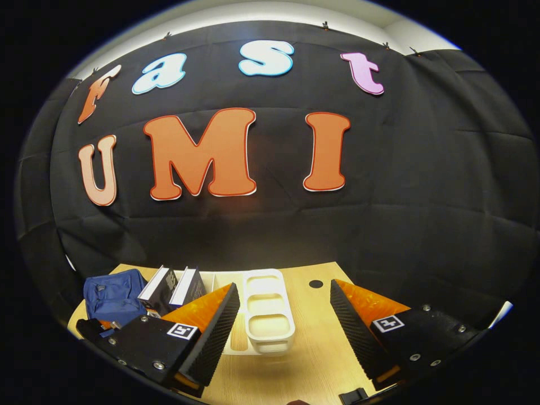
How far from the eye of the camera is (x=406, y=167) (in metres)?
0.67

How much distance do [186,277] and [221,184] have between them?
337 millimetres

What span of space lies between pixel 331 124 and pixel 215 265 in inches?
29.95

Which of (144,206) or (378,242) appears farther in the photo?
(378,242)

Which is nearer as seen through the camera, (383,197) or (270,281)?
(270,281)

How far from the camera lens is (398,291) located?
2.476 ft

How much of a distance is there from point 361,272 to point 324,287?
38.9 cm

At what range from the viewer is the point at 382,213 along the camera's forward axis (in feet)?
2.40

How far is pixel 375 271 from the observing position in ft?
2.66

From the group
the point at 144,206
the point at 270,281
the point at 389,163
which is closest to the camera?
the point at 270,281

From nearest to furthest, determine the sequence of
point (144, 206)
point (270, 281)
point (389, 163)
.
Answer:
point (270, 281)
point (144, 206)
point (389, 163)

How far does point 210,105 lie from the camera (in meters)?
0.47

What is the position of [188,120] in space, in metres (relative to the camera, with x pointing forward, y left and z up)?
(0.471, 0.256, 0.292)

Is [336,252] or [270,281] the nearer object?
[270,281]

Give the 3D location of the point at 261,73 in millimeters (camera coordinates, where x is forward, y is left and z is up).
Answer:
(471, 34, 503)

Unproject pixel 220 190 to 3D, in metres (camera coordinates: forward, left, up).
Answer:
(0.562, 0.159, 0.042)

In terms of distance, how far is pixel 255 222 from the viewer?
2.058 ft

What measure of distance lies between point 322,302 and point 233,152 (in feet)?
2.04

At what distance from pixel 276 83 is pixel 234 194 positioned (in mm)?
460

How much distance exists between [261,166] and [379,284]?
954 mm

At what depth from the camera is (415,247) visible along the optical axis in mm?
685

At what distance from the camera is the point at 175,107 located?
1.464ft

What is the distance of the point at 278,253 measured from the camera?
690mm
